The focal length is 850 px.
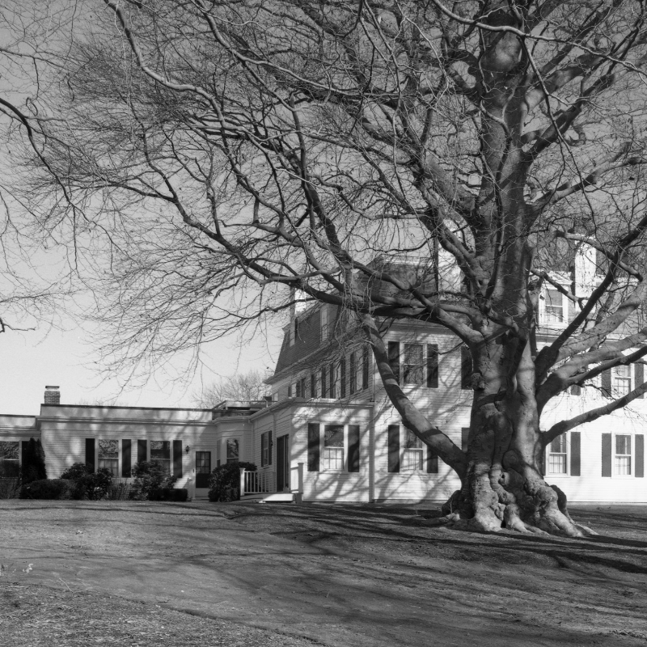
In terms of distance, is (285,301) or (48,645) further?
(285,301)

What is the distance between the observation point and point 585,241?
13.7m

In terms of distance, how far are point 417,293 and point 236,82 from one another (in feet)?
14.0

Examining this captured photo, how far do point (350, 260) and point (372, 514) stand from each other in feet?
22.1

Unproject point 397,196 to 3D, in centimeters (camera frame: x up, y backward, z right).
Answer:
(171, -1144, 99)

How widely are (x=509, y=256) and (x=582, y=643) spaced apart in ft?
28.1

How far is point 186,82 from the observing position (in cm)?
1165

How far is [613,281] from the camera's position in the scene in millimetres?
14312

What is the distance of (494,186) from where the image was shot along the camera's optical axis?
13336mm

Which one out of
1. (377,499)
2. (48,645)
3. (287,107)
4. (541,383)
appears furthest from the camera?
(377,499)

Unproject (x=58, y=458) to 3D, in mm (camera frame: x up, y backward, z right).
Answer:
(-5407, -34281, -10635)

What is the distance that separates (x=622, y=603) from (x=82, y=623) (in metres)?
6.44

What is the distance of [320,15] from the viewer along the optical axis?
517 inches

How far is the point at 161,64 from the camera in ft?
33.0

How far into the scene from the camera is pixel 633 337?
49.1 ft

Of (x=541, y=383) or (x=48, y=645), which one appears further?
(x=541, y=383)

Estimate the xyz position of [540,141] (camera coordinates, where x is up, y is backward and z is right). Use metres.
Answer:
(3.01, -14.15, 3.60)

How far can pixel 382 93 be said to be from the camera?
10500 millimetres

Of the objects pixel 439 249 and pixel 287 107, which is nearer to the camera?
pixel 287 107

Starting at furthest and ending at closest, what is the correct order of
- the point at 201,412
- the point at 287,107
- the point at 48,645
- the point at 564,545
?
1. the point at 201,412
2. the point at 564,545
3. the point at 287,107
4. the point at 48,645

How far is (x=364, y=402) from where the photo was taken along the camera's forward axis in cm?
2870

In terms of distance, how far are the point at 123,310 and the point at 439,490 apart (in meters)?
18.4

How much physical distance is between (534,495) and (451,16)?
904 cm
